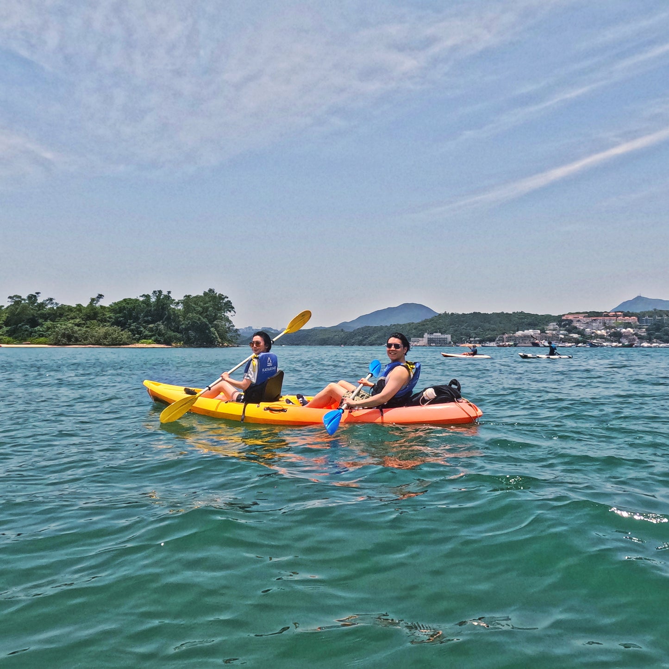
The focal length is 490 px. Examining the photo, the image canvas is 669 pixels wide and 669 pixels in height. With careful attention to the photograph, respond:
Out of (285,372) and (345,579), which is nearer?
(345,579)

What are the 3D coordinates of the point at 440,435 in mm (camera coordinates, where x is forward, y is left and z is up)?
(6922, -1493, -1434)

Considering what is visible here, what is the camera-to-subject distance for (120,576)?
2932mm

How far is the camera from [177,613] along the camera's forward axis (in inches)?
99.8

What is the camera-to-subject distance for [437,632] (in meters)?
2.35

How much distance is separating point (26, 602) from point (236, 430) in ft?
17.0

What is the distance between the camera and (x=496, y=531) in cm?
354

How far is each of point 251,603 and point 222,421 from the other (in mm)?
6217

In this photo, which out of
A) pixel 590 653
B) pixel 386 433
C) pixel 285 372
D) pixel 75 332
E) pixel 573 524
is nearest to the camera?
pixel 590 653

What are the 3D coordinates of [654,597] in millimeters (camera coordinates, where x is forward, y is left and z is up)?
(2611, -1710, -1406)

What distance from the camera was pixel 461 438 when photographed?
677cm

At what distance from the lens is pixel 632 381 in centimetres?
1611

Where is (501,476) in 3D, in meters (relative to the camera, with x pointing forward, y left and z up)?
(4.85, -1.66, -1.41)

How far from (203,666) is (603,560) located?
2.42m

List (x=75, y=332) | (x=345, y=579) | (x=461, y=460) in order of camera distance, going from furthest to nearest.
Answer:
1. (x=75, y=332)
2. (x=461, y=460)
3. (x=345, y=579)

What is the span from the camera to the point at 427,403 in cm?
782

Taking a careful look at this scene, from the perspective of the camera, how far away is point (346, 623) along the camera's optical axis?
2.42m

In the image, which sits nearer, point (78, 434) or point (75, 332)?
point (78, 434)

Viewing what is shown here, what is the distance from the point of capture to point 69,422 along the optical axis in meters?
8.80

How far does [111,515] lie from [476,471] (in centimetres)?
348

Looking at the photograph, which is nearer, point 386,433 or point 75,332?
point 386,433

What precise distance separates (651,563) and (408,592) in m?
1.54

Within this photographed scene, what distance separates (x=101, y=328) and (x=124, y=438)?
3083 inches
